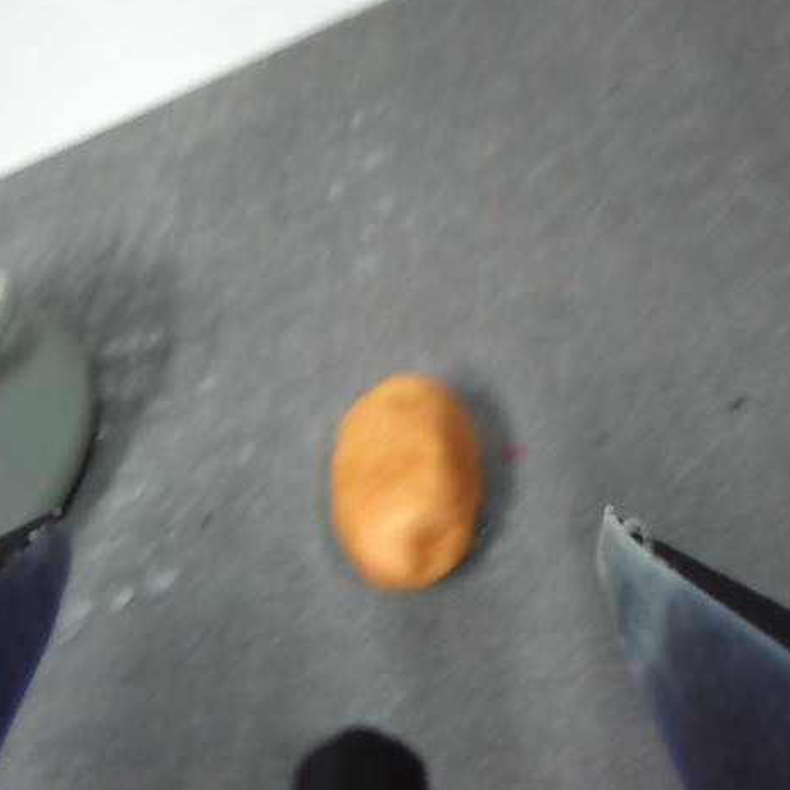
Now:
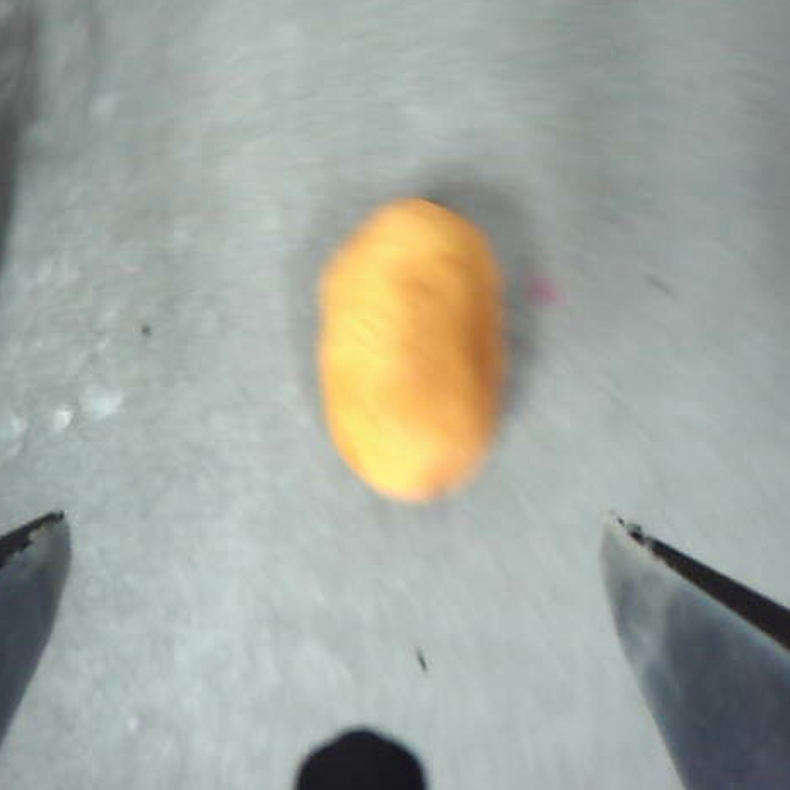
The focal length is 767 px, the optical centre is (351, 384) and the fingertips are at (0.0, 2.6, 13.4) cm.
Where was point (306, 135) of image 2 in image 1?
[345, 379]
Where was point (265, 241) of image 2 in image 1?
[307, 448]
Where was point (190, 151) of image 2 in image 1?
[263, 401]
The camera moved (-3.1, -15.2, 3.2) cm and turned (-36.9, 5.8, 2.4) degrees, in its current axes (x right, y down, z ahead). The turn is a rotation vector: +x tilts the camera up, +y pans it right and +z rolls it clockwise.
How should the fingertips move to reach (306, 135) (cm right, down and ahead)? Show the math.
Same point in image 1: (345, 379)
Lens distortion: small
With the camera's turn undone = (345, 379) rotated by (36.9, -5.8, -2.4) degrees = (239, -200)
Disparity in y = -200 - 135 = -335 px
Pixels from centre = -200 - 384 = -584 px
Depth = (focal length * move down - pixels from centre * move ahead) / disparity = (767 * (-15.2) - (-584) * 3.2) / (-335) = (-11658.4 - (-1868.8)) / (-335) = -9789.6 / (-335) = 29.2 cm
Right of the camera = (x - centre x) * depth / focal length = (306 - 351) * 29.2 / 767 = -1.7 cm
Down from the camera = (y - centre y) * depth / focal length = (135 - 384) * 29.2 / 767 = -9.5 cm
From the fingertips = (right, down, depth) - fingertips = (-1.7, -9.5, 29.2) - (0.0, 2.6, 13.4) = (-1.7, -12.1, 15.8) cm
Would closing now pinch that exact spot? no
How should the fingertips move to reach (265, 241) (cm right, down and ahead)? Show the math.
Same point in image 1: (307, 448)
Lens distortion: small
With the camera's turn undone = (307, 448) rotated by (36.9, -5.8, -2.4) degrees = (202, -96)
Disparity in y = -96 - 241 = -337 px
Pixels from centre = -96 - 384 = -480 px
Depth = (focal length * move down - pixels from centre * move ahead) / disparity = (767 * (-15.2) - (-480) * 3.2) / (-337) = (-11658.4 - (-1536)) / (-337) = -10122.4 / (-337) = 30.0 cm
Right of the camera = (x - centre x) * depth / focal length = (265 - 351) * 30.0 / 767 = -3.4 cm
Down from the camera = (y - centre y) * depth / focal length = (241 - 384) * 30.0 / 767 = -5.6 cm
From the fingertips = (right, down, depth) - fingertips = (-3.4, -5.6, 30.0) - (0.0, 2.6, 13.4) = (-3.4, -8.2, 16.6) cm
Would closing now pinch that exact spot? no
